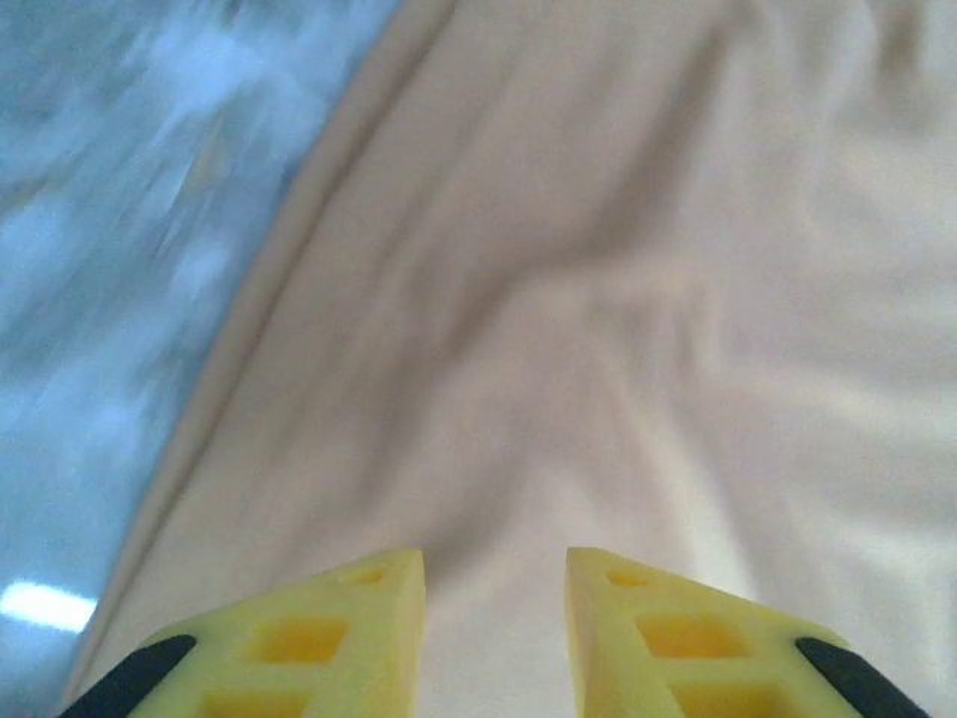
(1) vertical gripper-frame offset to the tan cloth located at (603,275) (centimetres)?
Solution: 3.5 centimetres up
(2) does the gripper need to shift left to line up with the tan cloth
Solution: no
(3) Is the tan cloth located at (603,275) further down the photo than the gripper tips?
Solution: no
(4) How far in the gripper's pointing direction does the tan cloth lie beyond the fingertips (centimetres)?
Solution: 4.8 centimetres
